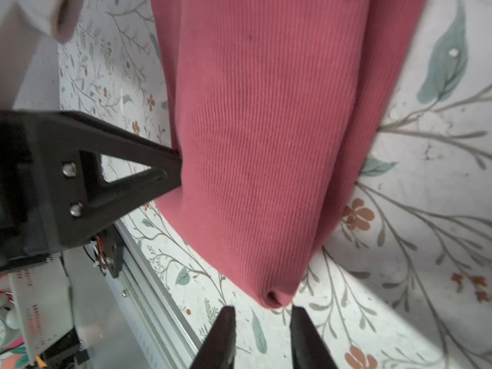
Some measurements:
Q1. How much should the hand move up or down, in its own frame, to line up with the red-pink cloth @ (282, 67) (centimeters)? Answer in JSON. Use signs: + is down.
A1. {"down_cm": -8.8}

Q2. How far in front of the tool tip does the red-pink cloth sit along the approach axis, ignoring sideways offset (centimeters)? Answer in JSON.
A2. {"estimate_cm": 4.2}

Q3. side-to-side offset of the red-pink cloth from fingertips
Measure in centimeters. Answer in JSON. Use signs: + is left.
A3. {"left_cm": -0.9}

